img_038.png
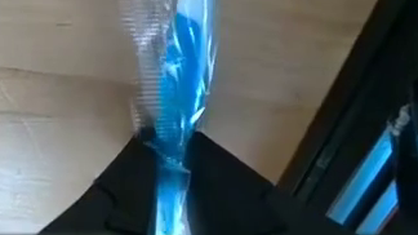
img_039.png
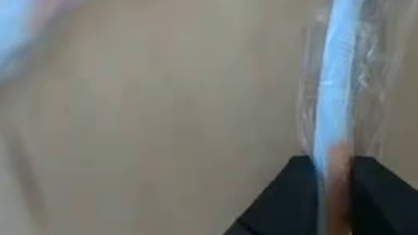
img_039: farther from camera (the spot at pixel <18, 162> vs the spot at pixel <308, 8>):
spot at pixel <18, 162>
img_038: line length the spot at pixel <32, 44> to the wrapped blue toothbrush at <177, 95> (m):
0.035
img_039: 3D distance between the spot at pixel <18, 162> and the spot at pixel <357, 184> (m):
0.078
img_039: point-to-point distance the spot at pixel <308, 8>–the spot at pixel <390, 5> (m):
0.017
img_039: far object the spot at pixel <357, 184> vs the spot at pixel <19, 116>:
spot at pixel <19, 116>
